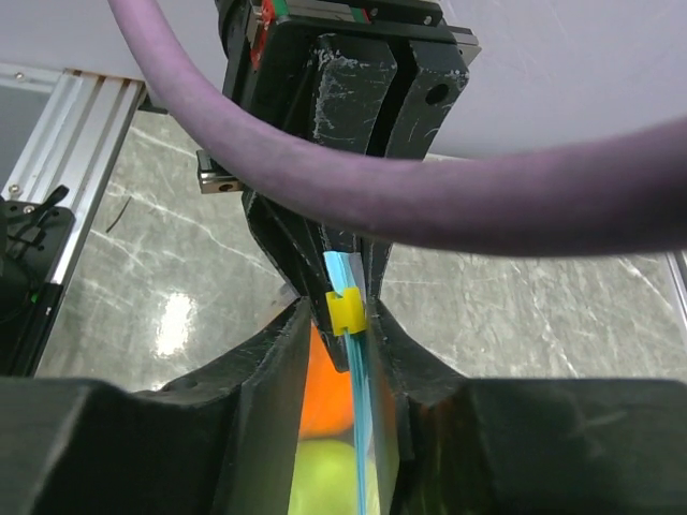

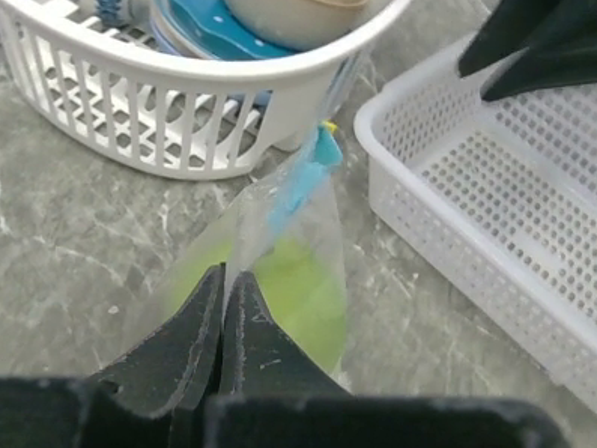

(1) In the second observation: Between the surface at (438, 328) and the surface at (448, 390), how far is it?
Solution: The distance is about 5.2 cm.
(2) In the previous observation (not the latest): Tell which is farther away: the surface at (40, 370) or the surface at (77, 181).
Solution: the surface at (77, 181)
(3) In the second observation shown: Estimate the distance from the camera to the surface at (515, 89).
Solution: Roughly 34.8 cm from the viewpoint.
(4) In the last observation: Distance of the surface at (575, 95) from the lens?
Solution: I'd estimate 57.4 cm.
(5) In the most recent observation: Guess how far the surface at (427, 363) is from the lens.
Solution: Roughly 47.9 cm.
